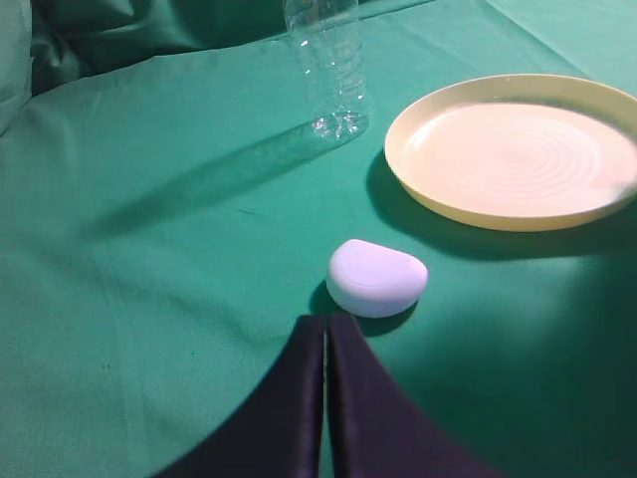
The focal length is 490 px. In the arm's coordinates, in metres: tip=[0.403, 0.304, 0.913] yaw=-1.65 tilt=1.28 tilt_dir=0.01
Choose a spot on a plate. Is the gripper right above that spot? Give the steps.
Plate: pixel (513, 149)
Where the gripper would land: below the picture
Offset right in the picture ~ 0.112 m
Offset up in the picture ~ 0.246 m
Picture right, in the arm's axes = (cos(yaw), sin(yaw)) = (cos(-1.65), sin(-1.65)) = (-0.079, -0.997)
Picture up, in the arm's axes = (-sin(yaw), cos(yaw)) = (0.997, -0.079)
Move = offset right * picture right + offset up * picture up = 0.112 * (-0.079, -0.997) + 0.246 * (0.997, -0.079) = (0.236, -0.131) m
Target = tip + move = (0.403, 0.304) + (0.236, -0.131) = (0.639, 0.173) m
Distance to move = sqrt(0.236**2 + (-0.131)**2) = 0.270 m
Lined up (within 0.02 m)? 0.270 >= 0.02, so no
